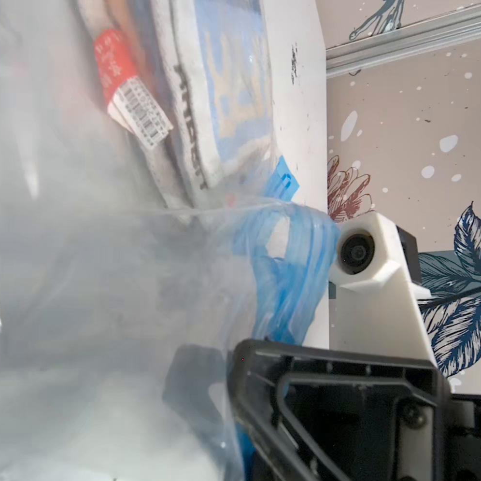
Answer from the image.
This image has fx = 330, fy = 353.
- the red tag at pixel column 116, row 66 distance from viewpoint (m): 0.110
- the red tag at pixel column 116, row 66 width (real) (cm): 1.6
